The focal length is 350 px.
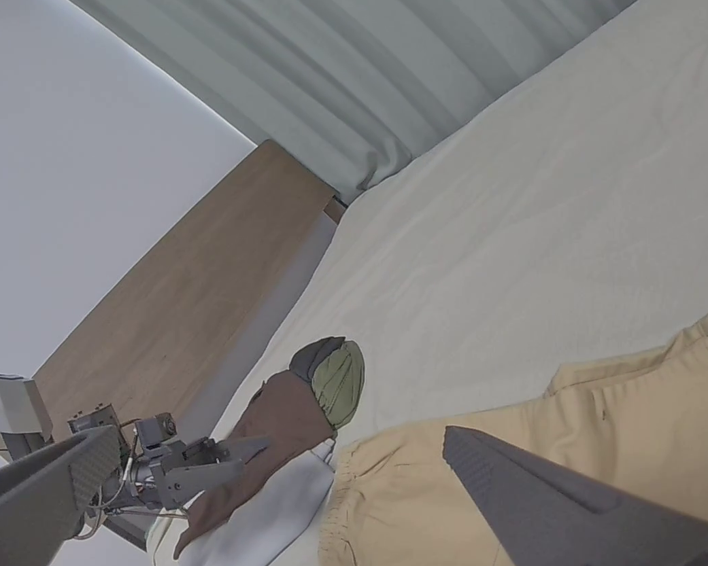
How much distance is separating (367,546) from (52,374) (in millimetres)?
917

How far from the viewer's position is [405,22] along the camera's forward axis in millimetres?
942

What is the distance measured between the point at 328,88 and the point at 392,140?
31.0 cm

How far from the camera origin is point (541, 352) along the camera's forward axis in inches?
15.04

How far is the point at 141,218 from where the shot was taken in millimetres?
1051

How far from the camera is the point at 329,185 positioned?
1496mm

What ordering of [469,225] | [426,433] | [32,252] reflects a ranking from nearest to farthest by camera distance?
[426,433] < [469,225] < [32,252]

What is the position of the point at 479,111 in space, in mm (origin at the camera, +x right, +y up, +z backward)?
(437, 555, -1094)

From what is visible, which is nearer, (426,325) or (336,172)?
(426,325)

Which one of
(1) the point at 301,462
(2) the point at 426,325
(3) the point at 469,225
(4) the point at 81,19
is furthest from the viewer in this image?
(4) the point at 81,19

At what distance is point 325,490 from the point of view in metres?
0.471

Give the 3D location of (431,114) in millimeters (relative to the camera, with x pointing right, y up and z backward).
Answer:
(289, 580, -1169)

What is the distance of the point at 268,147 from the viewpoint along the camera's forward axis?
1.399 metres

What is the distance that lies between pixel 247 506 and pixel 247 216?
995 millimetres

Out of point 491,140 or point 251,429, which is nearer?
point 251,429

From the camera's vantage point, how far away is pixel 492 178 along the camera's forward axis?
73.5cm

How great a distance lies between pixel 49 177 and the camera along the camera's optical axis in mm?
876

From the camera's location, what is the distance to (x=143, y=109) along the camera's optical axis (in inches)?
45.87

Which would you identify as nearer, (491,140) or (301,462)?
(301,462)

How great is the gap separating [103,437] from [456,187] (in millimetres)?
873

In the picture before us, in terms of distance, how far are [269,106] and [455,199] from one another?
2.955ft

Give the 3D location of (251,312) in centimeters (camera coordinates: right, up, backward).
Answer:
(-33.5, -10.2, -113.8)

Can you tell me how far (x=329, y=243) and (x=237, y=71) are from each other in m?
0.803
